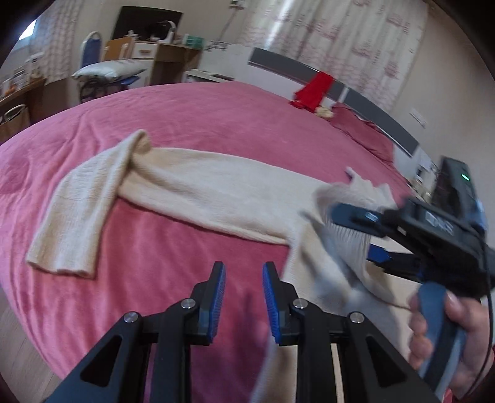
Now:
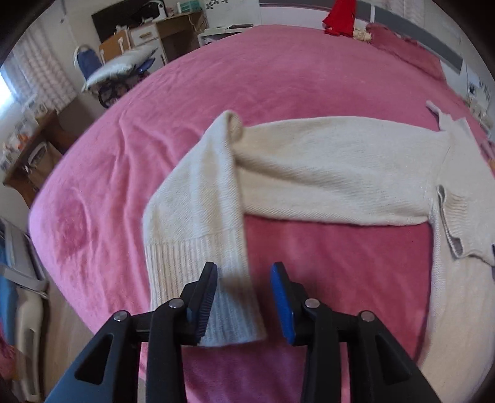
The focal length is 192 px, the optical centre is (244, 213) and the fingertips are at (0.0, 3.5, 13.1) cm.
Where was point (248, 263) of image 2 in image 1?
[101, 221]
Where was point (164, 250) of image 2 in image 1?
[62, 201]
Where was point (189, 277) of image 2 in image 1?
[69, 221]
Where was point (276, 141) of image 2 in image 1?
[167, 160]
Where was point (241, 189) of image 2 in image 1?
[124, 180]
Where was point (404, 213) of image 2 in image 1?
[252, 228]
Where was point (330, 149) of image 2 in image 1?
[205, 174]
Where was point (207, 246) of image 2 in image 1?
[86, 205]
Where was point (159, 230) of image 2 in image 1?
[65, 190]
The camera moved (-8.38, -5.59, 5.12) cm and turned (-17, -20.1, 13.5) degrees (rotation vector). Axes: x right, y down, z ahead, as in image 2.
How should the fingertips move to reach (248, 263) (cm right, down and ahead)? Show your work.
Match in image 1: (101, 221)
Lens distortion: too large to triangulate
Estimated depth ≈ 14.8 cm
Right of the camera = (x − centre x) × depth ÷ focal length = (248 − 244) × 14.8 ÷ 192 = 0.3 cm
Down from the camera = (y − centre y) × depth ÷ focal length = (263 − 213) × 14.8 ÷ 192 = 3.9 cm
Offset = (right, down, depth) − fingertips = (0.3, 3.9, 14.8) − (0.0, 3.5, 13.1) = (0.3, 0.4, 1.7) cm
Between the fingers? no
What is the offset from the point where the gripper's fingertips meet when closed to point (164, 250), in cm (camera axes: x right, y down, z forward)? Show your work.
Match in image 1: (62, 201)
Lens distortion: too large to triangulate
Estimated depth ≈ 15.5 cm
Right of the camera ≈ -7.0 cm
Down from the camera ≈ 3.2 cm
Offset = (right, down, depth) − fingertips = (-7.0, 3.2, 15.5) − (0.0, 3.5, 13.1) = (-7.0, -0.3, 2.4) cm
Between the fingers? no
